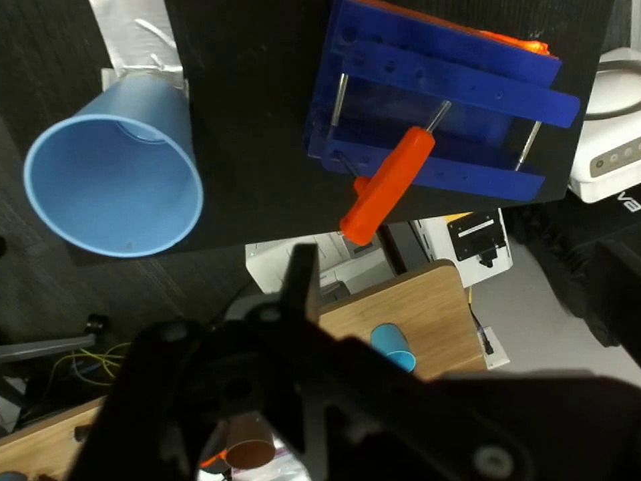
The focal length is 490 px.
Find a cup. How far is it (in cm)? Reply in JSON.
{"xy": [110, 172], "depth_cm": 33.7}
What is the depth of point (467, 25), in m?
0.39
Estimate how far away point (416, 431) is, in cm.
7.1
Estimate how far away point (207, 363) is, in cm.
10.5
